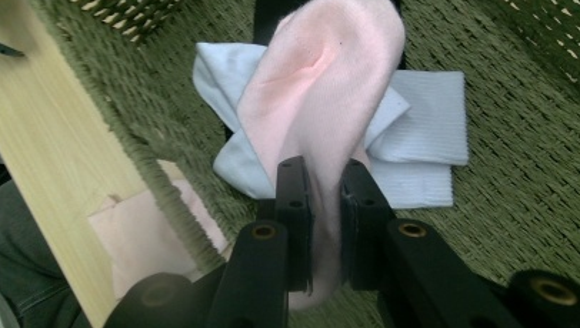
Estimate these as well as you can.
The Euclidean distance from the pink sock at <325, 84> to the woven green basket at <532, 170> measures 20.1 centimetres.
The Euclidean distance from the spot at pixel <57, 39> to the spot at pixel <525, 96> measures 30.7 centimetres.
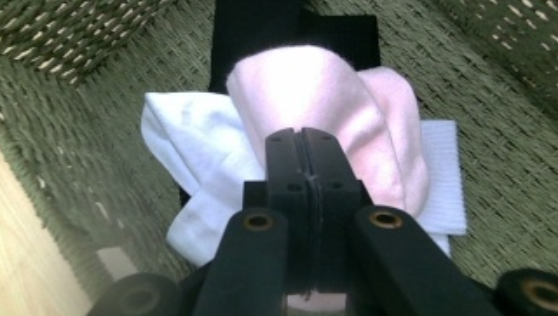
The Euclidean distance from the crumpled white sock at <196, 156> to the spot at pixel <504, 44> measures 20.9 centimetres.
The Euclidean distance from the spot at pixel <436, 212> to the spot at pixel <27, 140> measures 22.8 centimetres.
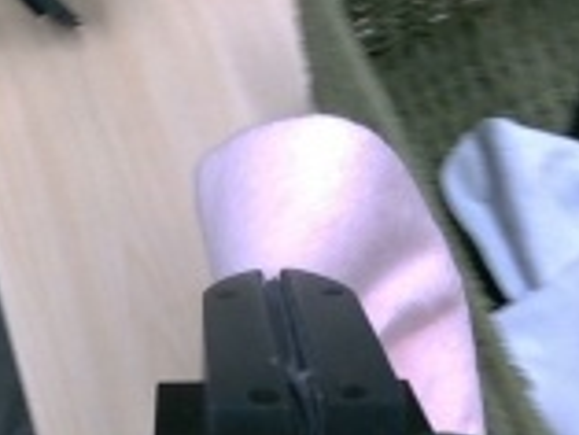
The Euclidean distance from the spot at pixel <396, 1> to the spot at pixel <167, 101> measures 12.5 centimetres.
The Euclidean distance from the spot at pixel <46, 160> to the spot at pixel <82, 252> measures 5.8 centimetres.
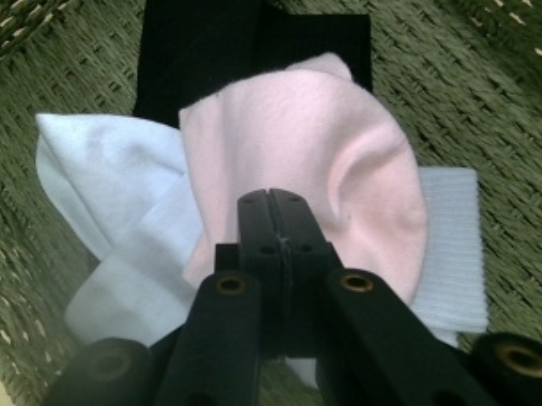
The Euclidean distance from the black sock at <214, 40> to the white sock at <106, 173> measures 8.0 centimetres.
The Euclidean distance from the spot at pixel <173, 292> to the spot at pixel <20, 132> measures 13.3 centimetres.
